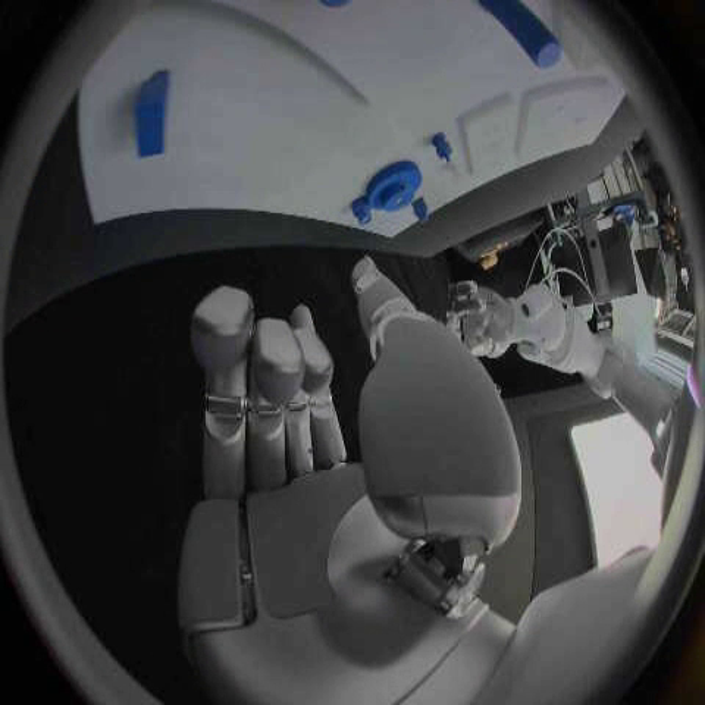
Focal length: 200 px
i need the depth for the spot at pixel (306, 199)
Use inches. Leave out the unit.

6.4

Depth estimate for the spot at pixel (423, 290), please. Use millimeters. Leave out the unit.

1561

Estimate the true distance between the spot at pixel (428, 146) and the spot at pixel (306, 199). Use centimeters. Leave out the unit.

12.0

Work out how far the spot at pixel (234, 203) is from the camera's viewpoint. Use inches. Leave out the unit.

4.9

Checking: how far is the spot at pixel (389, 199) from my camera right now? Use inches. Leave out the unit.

6.8

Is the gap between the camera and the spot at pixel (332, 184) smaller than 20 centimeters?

Yep.

